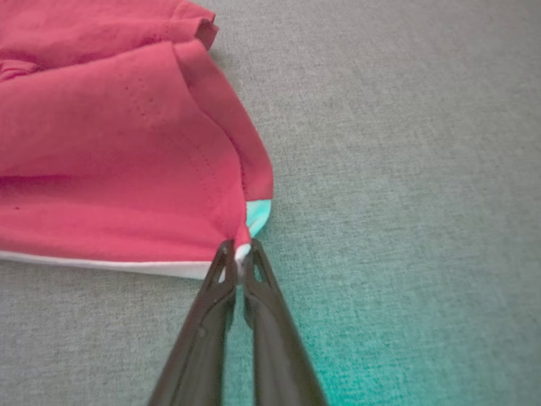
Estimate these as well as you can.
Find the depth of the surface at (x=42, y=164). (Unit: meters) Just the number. 0.105
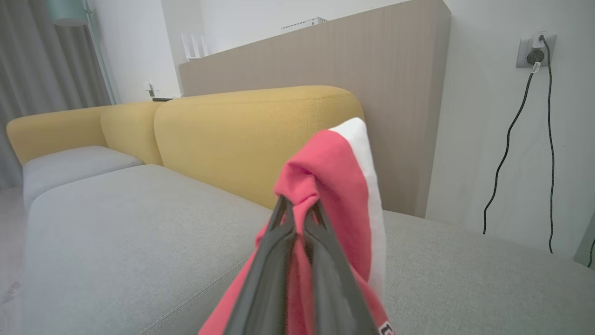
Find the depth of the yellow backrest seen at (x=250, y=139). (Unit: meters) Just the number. 0.738
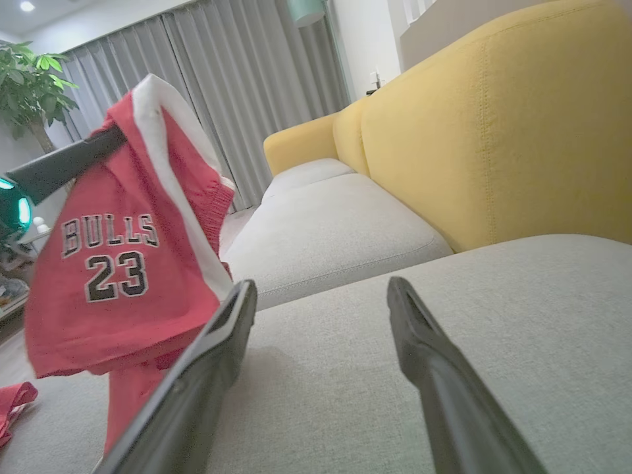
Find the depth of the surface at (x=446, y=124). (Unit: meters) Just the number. 0.629
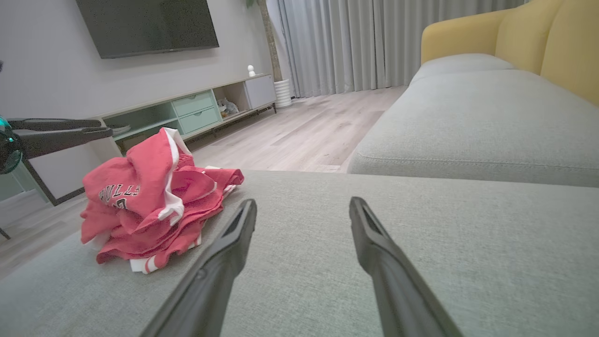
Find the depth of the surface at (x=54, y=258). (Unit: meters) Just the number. 0.336
